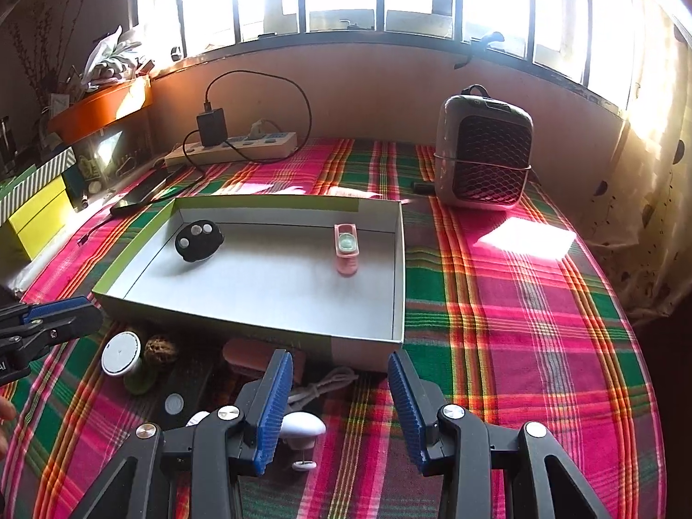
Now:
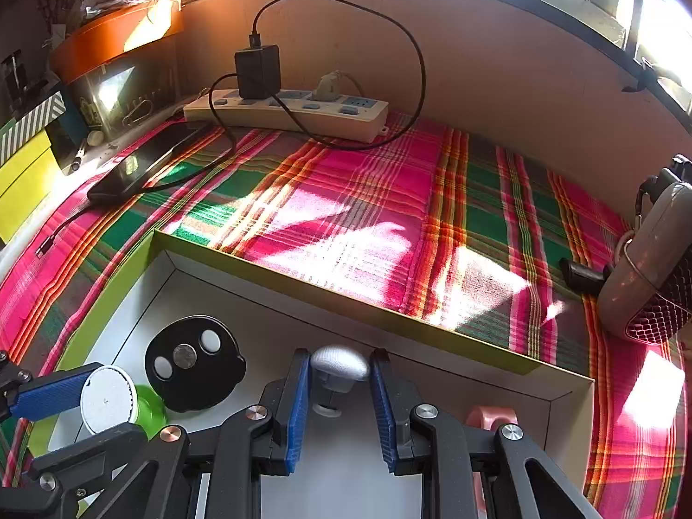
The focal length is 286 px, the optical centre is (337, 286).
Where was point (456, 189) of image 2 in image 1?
[337, 167]
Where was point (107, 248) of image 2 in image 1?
[134, 228]
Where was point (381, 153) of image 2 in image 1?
[292, 161]
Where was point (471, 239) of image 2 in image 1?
[342, 184]
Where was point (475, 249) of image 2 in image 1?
[344, 186]
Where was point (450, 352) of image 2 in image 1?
[319, 209]
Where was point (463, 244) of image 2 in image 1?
[335, 186]
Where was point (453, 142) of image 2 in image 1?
[342, 146]
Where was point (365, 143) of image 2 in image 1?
[283, 158]
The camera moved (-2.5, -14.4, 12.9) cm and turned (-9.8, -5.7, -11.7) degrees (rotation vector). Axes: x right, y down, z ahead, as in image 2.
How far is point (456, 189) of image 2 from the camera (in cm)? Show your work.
Match in image 1: (337, 167)
Lens distortion: too large to triangulate
Depth by eye ≈ 22.2 cm
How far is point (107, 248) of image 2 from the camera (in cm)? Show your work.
Match in image 1: (134, 228)
Lens distortion: too large to triangulate
Depth by eye ≈ 17.2 cm
